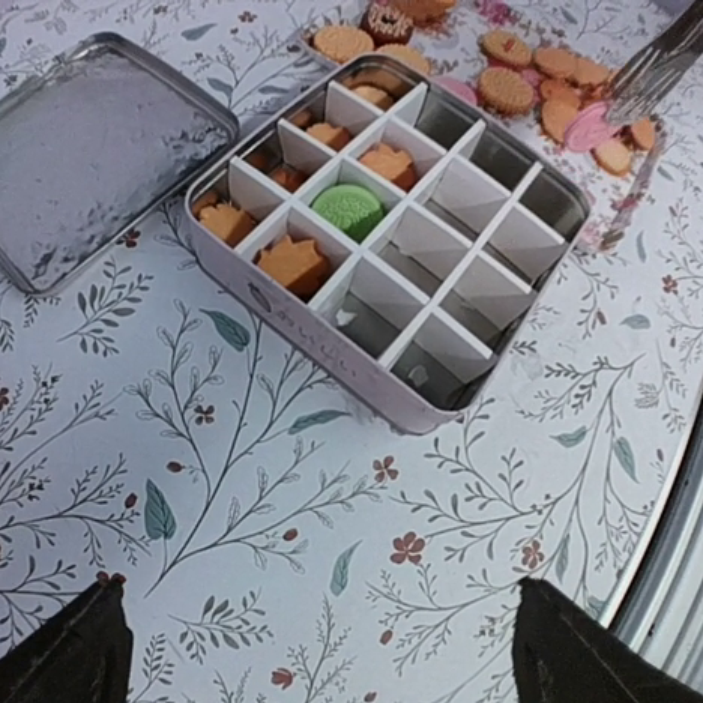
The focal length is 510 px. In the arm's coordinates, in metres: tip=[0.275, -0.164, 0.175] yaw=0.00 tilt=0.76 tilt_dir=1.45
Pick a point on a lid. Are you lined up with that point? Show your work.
Lid: pixel (51, 173)
Where the gripper would land if lowered vertically: (286, 550)
Offset right in the image ≈ -0.168 m
Offset up in the image ≈ 0.234 m
Image right, in the arm's axes = (cos(yaw), sin(yaw)) = (cos(0.00), sin(0.00)) = (1.000, 0.000)
Image up, in the arm's axes = (-sin(yaw), cos(yaw)) = (0.000, 1.000)
Move = offset right * image right + offset up * image up = -0.168 * (1.000, 0.000) + 0.234 * (0.000, 1.000) = (-0.168, 0.234) m
Target = tip + move = (0.275, -0.164) + (-0.168, 0.234) = (0.107, 0.070) m
Length of the move = sqrt((-0.168)^2 + 0.234^2) = 0.288 m
Lined up (within 0.02 m)? 0.288 >= 0.02, so no
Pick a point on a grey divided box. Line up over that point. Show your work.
Grey divided box: pixel (419, 308)
Where the gripper would land if lowered vertically: (286, 550)
Offset right in the image ≈ 0.065 m
Offset up in the image ≈ 0.120 m
Image right, in the arm's axes = (cos(yaw), sin(yaw)) = (cos(0.00), sin(0.00)) = (1.000, 0.000)
Image up, in the arm's axes = (-sin(yaw), cos(yaw)) = (0.000, 1.000)
Move = offset right * image right + offset up * image up = 0.065 * (1.000, 0.000) + 0.120 * (0.000, 1.000) = (0.065, 0.120) m
Target = tip + move = (0.275, -0.164) + (0.065, 0.120) = (0.340, -0.044) m
Length of the move = sqrt(0.065^2 + 0.120^2) = 0.136 m
Lined up already (within 0.02 m)? 0.136 >= 0.02, so no
